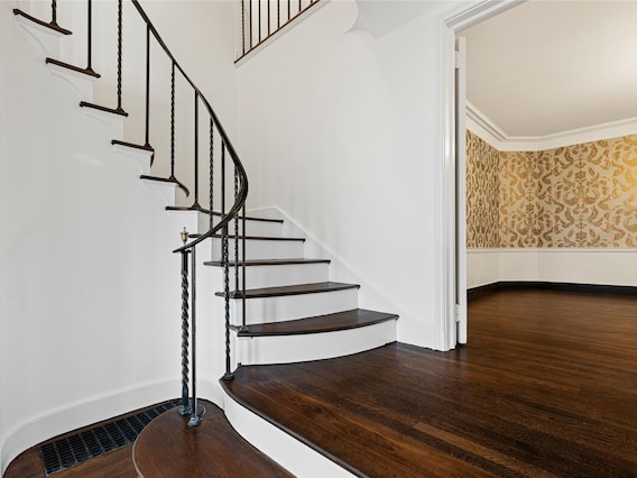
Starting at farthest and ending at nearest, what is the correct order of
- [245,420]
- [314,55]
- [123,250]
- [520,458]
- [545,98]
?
1. [545,98]
2. [314,55]
3. [123,250]
4. [245,420]
5. [520,458]

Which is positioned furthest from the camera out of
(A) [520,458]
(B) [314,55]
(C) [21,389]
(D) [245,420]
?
(B) [314,55]

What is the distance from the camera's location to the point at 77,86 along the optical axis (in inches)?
83.9

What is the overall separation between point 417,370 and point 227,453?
3.37 feet

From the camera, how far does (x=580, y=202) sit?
17.9 feet

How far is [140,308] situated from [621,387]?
2.61 meters

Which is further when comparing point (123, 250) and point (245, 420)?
point (123, 250)

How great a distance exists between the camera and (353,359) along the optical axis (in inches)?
84.7

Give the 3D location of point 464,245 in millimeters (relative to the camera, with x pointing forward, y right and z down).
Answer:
(2499, 988, 42)

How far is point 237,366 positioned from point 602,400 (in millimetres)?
1716

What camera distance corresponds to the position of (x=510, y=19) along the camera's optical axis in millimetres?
2870

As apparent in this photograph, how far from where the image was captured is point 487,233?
5.33 meters

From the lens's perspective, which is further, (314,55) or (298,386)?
(314,55)

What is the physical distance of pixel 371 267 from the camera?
8.87ft

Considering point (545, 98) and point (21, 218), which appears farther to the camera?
point (545, 98)

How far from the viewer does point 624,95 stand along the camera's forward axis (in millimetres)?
4265

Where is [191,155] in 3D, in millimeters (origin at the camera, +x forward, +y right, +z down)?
(3929, -1342, -880)

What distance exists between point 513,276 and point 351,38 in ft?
14.9

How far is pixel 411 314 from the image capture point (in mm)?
2455

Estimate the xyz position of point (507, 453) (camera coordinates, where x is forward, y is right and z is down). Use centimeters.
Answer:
(118, 60, 69)

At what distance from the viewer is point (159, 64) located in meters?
3.65

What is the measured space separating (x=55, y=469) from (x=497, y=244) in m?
5.70

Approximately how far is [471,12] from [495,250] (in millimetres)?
4121
